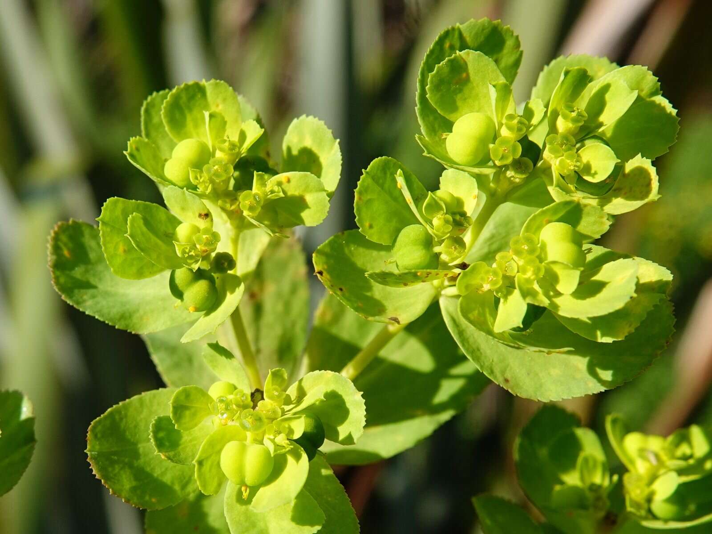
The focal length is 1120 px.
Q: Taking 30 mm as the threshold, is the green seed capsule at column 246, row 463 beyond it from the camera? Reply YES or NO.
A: YES
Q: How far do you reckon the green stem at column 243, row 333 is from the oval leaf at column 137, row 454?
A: approximately 12 mm
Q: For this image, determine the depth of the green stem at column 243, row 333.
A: approximately 79 mm
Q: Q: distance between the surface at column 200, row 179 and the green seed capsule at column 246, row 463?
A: approximately 19 mm
